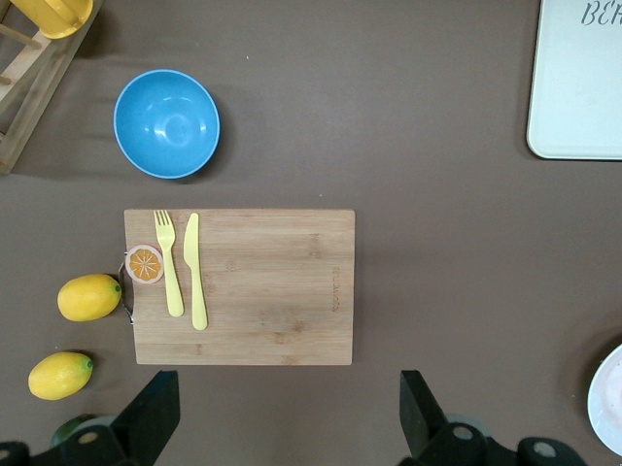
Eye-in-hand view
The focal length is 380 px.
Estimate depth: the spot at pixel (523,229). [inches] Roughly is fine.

Around 22 in.

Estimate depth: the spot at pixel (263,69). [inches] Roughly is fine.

Around 20 in.

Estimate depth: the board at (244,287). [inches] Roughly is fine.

Around 22 in.

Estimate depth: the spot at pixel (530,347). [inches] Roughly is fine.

Around 23 in.

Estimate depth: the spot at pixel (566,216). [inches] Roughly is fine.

Around 22 in.

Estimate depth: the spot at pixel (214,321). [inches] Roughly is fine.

Around 22 in.

